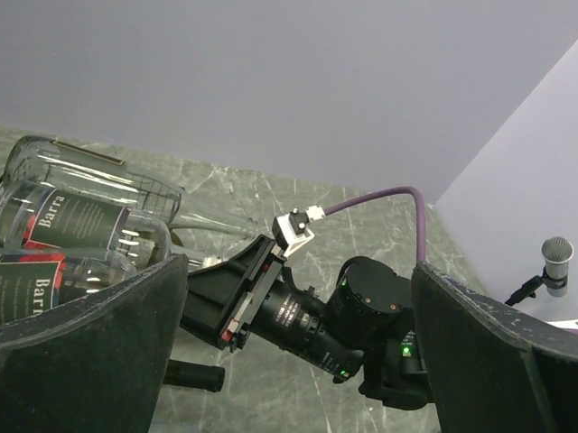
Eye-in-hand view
Straight-line range from the fingertips to the wine bottle at (x=46, y=216): 0.343 m.
